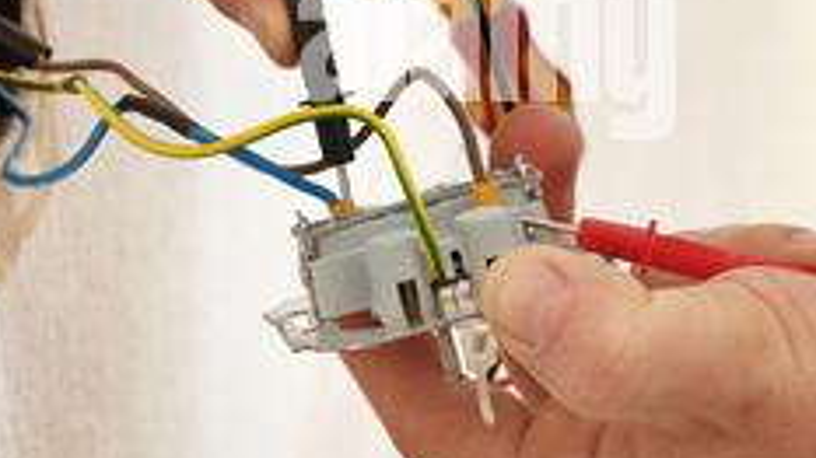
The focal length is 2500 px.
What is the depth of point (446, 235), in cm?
61.0
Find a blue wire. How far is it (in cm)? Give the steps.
Position in the image: (99, 141)
Opposite edges: (15, 141), (337, 197)
Size in the image = √((337 − 15)² + (197 − 141)²) = 327 px
Actual size ≈ 8.7 cm
Distance = focal length × actual size / size in the image = 2500 × 8.7 / 327 = 66.5 cm
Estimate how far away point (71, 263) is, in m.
0.714
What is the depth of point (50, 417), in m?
0.701
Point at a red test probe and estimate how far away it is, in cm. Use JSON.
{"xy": [719, 263], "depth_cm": 63.7}
